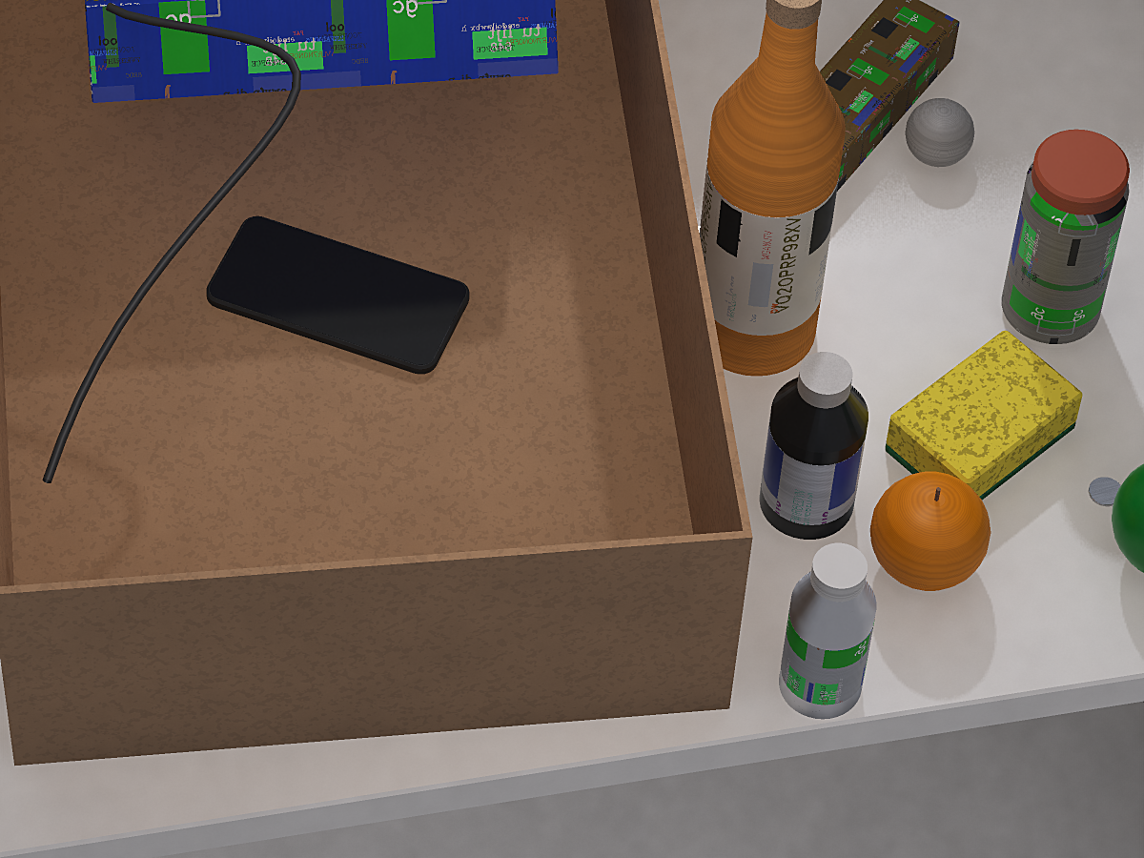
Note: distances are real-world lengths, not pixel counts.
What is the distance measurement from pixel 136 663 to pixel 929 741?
3.455 feet

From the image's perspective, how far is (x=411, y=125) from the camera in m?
2.531

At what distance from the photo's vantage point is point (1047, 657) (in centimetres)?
232.1

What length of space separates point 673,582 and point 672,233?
0.261 m

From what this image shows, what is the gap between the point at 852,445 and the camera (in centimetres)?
229.8

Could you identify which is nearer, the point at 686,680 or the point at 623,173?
the point at 686,680

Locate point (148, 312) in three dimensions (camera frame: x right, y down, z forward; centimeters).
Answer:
(-25.4, -7.0, 243.7)

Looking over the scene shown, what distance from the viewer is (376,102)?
100.05 inches

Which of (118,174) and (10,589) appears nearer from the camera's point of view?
(10,589)

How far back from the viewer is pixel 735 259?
7.707 feet

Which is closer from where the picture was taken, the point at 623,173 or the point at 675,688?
the point at 675,688

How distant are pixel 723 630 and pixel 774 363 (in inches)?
9.89

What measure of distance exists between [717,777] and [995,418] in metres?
0.759

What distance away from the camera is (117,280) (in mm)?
2450

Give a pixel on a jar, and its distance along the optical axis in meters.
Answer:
(1066,236), 2.365 meters

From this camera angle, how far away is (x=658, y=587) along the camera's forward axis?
2183 millimetres

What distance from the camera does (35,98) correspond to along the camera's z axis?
2532 millimetres

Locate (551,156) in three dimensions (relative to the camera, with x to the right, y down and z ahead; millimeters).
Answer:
(-13, -169, 2521)
